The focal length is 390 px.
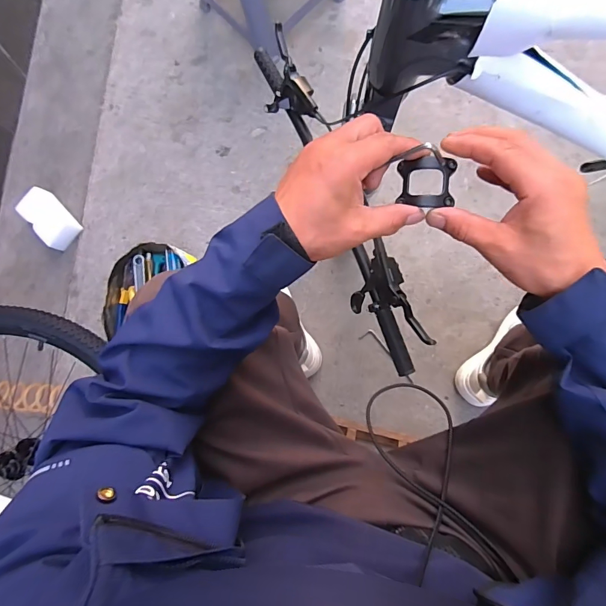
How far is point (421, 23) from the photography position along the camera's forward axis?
0.36 meters

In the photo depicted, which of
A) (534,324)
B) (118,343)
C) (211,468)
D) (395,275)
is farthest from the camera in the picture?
(395,275)

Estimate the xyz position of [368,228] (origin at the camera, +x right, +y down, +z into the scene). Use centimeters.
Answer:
(5.5, -6.2, 32.4)

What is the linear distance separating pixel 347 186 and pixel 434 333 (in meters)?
0.66

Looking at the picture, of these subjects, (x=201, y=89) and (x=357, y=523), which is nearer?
(x=357, y=523)

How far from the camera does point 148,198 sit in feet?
3.20

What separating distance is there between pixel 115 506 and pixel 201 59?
1.10 meters

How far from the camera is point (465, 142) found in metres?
0.32

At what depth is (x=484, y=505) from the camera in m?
0.42

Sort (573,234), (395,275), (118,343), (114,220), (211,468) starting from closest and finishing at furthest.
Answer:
(573,234) → (118,343) → (211,468) → (395,275) → (114,220)

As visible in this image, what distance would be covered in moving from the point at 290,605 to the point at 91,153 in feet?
3.68

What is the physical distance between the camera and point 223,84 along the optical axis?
1010 millimetres

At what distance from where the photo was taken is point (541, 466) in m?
0.38

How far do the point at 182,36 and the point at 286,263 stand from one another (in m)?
1.01

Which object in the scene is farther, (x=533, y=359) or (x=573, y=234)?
(x=533, y=359)

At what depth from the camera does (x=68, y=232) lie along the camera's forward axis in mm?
987

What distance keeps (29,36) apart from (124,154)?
17.41 inches

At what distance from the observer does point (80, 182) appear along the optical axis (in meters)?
1.04

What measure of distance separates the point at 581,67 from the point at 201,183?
3.080 ft

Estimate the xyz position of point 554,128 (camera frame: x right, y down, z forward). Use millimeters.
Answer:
(318, -221, 492)

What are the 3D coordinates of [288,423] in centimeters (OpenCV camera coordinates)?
(-1.8, 14.9, 48.0)

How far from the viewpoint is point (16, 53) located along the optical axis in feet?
3.45

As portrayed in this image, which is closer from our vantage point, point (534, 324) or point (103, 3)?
point (534, 324)
